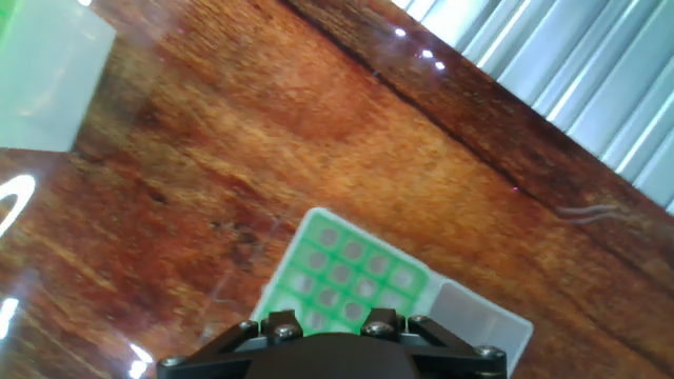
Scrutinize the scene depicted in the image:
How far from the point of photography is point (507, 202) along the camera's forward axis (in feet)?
1.414

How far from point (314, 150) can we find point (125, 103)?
170 millimetres

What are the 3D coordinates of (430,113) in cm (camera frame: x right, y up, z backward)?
(8.1, 6.5, -42.8)

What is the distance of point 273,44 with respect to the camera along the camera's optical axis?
423 mm

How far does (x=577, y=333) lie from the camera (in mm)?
434

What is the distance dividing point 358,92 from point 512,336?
25.7cm

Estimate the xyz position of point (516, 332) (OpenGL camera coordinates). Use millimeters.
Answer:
(157, -131, -426)

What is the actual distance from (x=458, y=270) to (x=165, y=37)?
0.332 metres

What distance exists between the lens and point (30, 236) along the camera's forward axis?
41.7 cm

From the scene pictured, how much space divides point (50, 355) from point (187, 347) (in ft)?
0.393

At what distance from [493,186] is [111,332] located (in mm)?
363

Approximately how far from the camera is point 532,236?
432 mm

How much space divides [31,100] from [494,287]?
15.52 inches

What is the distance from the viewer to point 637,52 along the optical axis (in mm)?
438

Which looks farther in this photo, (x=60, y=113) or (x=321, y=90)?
(x=321, y=90)

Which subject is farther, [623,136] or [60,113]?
[623,136]

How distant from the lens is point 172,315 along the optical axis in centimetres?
42.1

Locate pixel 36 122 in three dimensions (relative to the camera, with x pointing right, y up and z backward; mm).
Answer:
(-214, 44, -337)

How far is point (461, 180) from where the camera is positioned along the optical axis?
42.9 cm

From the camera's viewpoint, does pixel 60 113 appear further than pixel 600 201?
No

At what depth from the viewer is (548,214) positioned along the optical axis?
0.432 m
